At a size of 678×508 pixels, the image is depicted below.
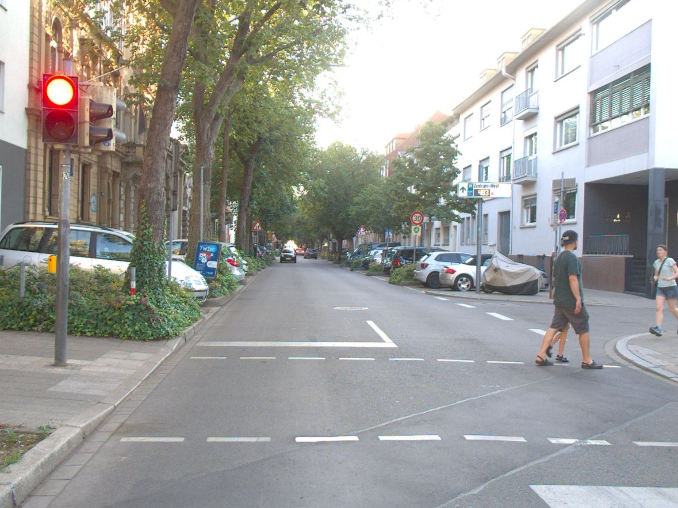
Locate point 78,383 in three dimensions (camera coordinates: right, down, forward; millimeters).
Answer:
(-2730, 1291, 7412)

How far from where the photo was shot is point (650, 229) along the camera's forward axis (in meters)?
23.4

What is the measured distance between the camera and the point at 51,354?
29.2 ft

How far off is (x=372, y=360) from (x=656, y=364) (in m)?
3.92

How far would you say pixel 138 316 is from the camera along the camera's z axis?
10.6 metres

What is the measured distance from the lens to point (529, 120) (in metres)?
35.4

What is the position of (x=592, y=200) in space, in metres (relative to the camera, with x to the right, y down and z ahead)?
(10.06, -2.02, 28.62)

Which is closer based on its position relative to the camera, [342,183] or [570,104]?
[570,104]

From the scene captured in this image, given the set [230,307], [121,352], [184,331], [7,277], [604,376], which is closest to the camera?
[604,376]

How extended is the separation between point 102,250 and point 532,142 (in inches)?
1001

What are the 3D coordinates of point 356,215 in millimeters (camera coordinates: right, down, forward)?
(1317, -2781, 53967)

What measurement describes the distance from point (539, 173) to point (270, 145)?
1349cm

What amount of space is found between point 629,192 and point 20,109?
22.5m

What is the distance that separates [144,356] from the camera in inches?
370

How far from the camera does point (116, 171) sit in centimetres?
3207

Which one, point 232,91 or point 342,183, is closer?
point 232,91

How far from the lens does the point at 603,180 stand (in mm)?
27693

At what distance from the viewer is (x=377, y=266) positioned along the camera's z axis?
43.3 meters

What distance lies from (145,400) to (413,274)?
24.8m

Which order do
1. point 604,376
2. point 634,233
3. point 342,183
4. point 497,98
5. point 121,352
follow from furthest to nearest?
point 342,183
point 497,98
point 634,233
point 121,352
point 604,376

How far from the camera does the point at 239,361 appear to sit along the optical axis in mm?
9547

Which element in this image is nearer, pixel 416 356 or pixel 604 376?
pixel 604 376

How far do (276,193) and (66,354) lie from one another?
41.8 meters
